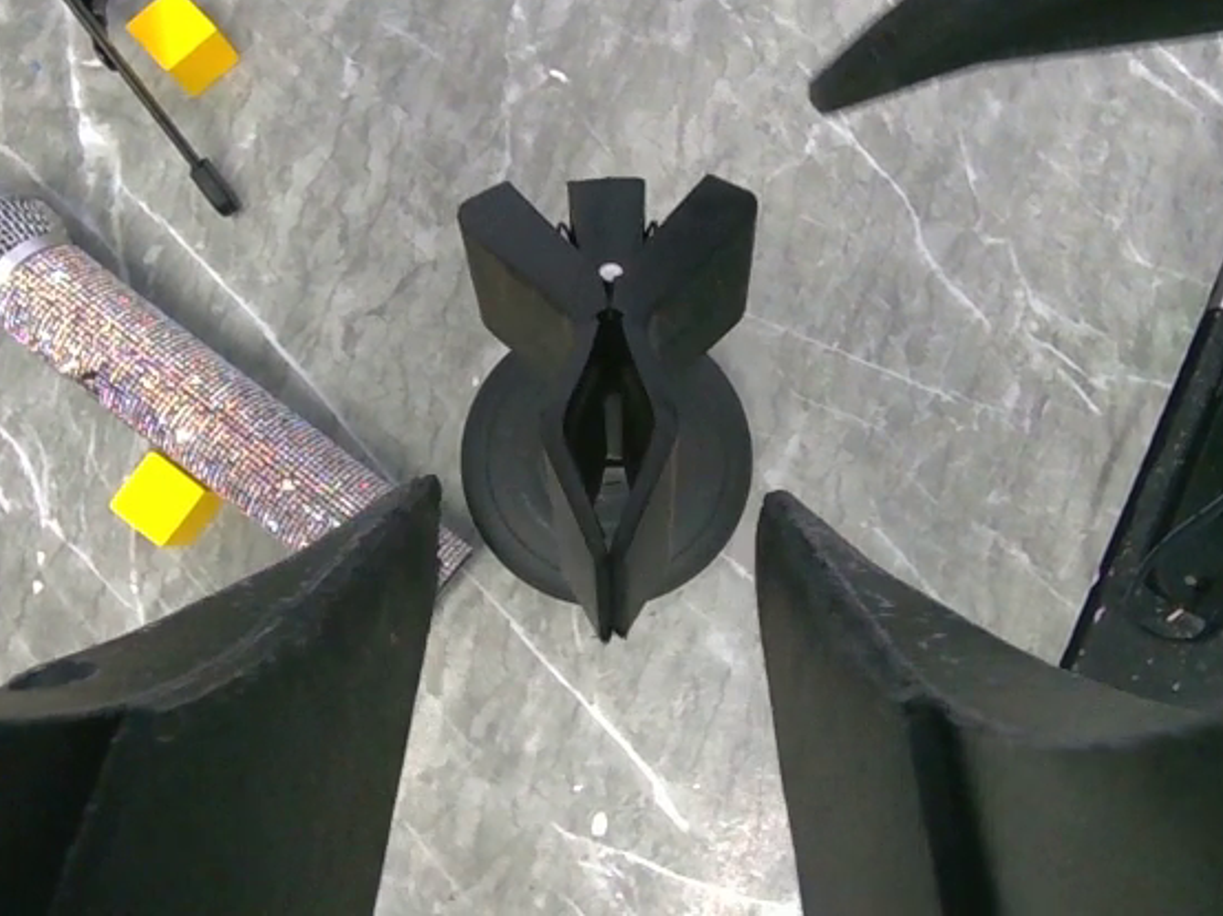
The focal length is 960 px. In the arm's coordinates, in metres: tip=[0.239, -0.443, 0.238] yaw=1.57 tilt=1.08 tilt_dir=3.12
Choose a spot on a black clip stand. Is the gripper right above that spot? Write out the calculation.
Black clip stand: at (608, 464)
Where the gripper would land: (596, 504)
Error right in the image ≈ 0.002 m
Error up in the image ≈ 0.007 m
Image right, in the arm's axes = (cos(yaw), sin(yaw)) = (cos(1.57), sin(1.57)) = (0.001, 1.000)
Image up, in the arm's axes = (-sin(yaw), cos(yaw)) = (-1.000, 0.001)
Move = error right × image right + error up × image up = 0.002 × (0.001, 1.000) + 0.007 × (-1.000, 0.001) = (-0.007, 0.002) m
New position = tip + move = (0.239, -0.443) + (-0.007, 0.002) = (0.232, -0.441) m
Length of the move = √((-0.007)² + 0.002²) = 0.007 m
Lined up (within 0.02 m)? 0.007 < 0.02, so yes
